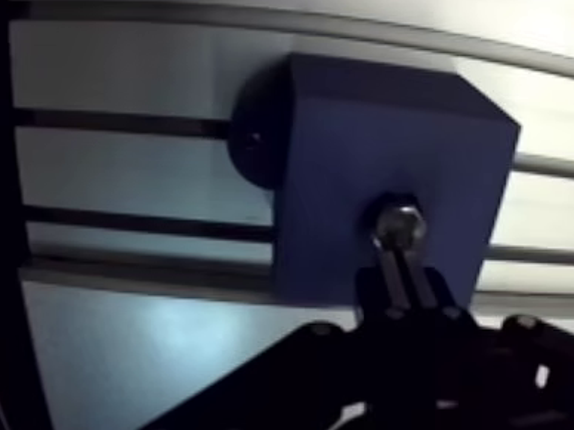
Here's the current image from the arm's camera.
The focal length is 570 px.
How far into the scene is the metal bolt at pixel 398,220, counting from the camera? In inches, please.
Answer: Estimated at 7.1 in.
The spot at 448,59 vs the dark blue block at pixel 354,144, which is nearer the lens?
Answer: That's the dark blue block at pixel 354,144.
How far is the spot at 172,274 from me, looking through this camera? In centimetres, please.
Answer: Looks like 27.7 cm.
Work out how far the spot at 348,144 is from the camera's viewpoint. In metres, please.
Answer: Around 0.175 m.
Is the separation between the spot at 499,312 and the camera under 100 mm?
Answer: no
